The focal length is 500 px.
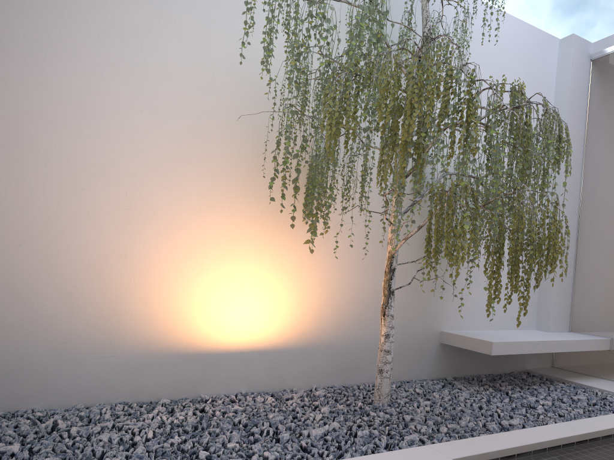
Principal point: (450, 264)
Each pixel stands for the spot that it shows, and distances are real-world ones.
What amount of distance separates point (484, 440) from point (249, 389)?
1742mm

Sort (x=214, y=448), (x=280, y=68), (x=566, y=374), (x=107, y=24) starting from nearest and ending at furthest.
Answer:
(x=214, y=448) → (x=107, y=24) → (x=280, y=68) → (x=566, y=374)

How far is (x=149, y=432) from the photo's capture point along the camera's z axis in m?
2.49

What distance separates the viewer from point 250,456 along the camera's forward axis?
2343 mm

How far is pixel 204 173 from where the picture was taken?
128 inches

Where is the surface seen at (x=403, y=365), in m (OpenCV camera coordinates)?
(-0.36, 0.84, 4.16)

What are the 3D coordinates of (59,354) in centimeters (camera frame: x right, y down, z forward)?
(-218, 51, 283)

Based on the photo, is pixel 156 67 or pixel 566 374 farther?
pixel 566 374

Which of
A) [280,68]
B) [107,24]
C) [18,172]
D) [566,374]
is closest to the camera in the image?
[18,172]

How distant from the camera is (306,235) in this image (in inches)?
144

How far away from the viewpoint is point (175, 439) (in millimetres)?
2430

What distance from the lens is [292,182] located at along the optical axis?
3.24m

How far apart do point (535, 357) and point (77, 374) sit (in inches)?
147

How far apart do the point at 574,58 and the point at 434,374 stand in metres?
3.34

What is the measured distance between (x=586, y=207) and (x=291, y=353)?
10.2 feet

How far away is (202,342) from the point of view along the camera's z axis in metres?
3.26

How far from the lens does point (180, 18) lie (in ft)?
10.3

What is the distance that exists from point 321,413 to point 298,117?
2.05 metres

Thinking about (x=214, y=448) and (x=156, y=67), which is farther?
(x=156, y=67)

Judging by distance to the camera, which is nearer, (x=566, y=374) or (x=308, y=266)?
(x=308, y=266)

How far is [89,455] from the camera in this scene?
2.19 m

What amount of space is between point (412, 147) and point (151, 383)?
217cm

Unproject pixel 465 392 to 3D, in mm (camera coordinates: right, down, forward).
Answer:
(147, 987, 3867)
